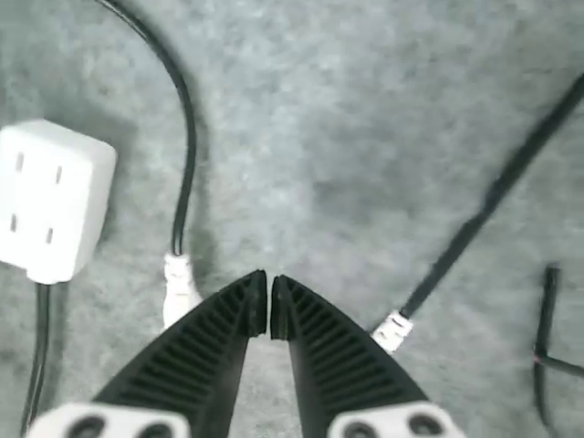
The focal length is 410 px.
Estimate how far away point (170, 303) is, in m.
0.17
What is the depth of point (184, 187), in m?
0.16
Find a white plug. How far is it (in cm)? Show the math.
Location: (56, 169)
Edges: (58, 125), (58, 281)
Span in pixels = 281 - 125 = 156 px
Actual span ≈ 5.7 cm
Distance from the camera = focal length × actual span / span in pixels = 410 × 5.7 / 156 = 15.0 cm
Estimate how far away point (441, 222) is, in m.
0.16
